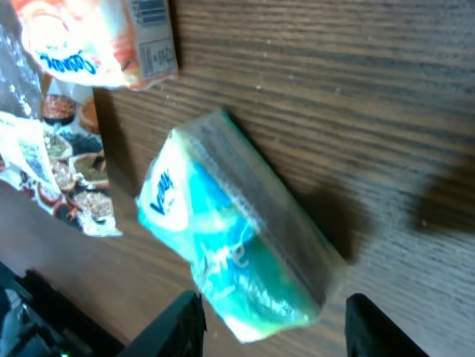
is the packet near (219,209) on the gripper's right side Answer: no
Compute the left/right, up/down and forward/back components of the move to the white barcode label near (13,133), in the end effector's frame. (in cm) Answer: The gripper should go 12.5 cm to the left, 2.4 cm up and 8.3 cm forward.
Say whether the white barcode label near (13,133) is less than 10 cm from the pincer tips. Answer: no
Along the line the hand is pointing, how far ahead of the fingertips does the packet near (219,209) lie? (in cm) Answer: 2.2 cm in the pointing direction.
